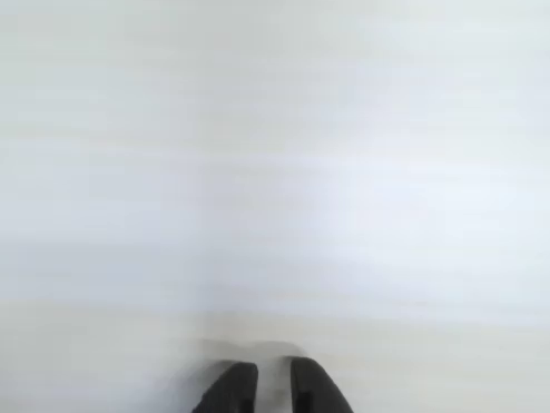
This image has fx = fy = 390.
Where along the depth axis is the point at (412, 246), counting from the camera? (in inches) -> 4.5in.
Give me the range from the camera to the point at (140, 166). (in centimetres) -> 10.7cm.
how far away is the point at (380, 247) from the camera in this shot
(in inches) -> 4.5in.
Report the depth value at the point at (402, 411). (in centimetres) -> 11.1cm.
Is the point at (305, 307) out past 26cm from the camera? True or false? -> False.
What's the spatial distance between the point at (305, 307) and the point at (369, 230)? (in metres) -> 0.028m.
